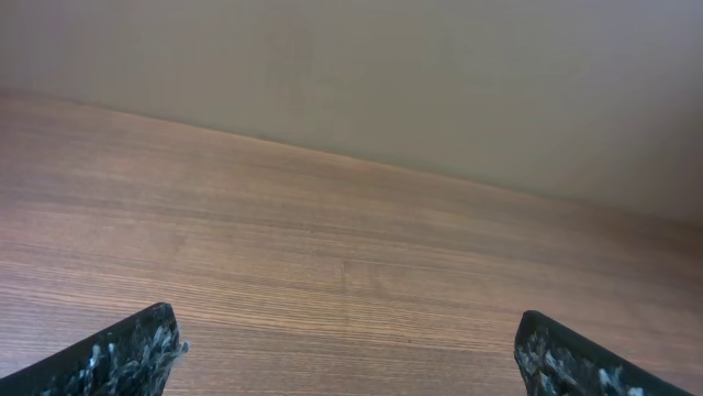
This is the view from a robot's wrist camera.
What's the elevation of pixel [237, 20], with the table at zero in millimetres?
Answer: 170
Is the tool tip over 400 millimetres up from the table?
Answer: No.
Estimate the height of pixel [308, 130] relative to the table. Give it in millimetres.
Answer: 26
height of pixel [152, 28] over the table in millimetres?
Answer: 130
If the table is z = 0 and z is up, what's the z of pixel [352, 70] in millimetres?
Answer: 141
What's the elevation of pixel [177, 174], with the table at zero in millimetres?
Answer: 0
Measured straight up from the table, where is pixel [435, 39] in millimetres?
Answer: 215
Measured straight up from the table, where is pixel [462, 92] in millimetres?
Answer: 150
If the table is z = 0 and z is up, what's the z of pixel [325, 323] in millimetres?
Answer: 0
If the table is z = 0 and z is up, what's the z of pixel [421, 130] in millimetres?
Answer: 69
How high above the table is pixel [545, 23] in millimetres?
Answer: 281
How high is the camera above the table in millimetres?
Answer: 246
